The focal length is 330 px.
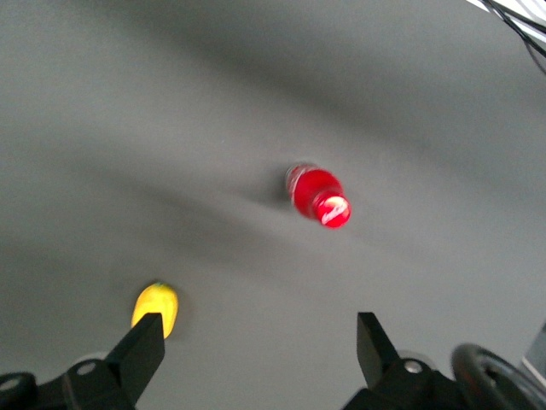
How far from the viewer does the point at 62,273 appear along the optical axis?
42.5 centimetres

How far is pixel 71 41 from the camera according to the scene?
0.38 metres

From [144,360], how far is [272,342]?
0.37 m

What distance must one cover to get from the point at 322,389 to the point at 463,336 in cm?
22.4

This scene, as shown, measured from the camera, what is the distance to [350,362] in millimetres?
478

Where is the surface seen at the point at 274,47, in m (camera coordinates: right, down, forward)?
(-0.003, -0.189, 0.392)

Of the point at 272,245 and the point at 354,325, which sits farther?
the point at 354,325

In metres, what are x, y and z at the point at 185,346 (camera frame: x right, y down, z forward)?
(-0.127, 0.196, 0.454)

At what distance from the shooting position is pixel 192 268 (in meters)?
0.43

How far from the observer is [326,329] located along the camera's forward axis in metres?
0.47

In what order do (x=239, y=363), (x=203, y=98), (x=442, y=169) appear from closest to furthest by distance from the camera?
1. (x=203, y=98)
2. (x=442, y=169)
3. (x=239, y=363)

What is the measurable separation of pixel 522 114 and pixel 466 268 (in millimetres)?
220

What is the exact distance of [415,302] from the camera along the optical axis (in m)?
0.47

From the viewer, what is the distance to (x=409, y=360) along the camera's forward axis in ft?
0.32

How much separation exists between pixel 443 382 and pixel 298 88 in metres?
0.36

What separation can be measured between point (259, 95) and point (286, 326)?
31.2 cm

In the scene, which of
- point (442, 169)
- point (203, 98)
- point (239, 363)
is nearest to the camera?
point (203, 98)

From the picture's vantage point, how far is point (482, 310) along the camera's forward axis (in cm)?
48.1

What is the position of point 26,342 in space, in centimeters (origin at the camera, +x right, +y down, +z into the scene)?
(-33.7, 18.5, 43.9)

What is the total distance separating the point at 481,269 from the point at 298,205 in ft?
1.09

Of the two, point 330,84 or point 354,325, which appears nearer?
point 330,84

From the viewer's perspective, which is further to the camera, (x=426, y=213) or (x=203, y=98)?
(x=426, y=213)

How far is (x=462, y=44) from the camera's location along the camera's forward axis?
16.05 inches
